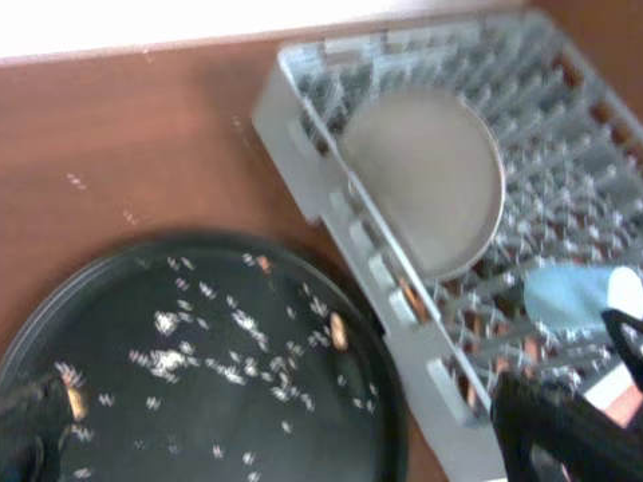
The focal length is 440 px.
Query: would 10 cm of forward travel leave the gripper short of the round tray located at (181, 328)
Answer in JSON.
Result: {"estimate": true}
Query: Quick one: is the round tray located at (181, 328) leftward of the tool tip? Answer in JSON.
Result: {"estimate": true}
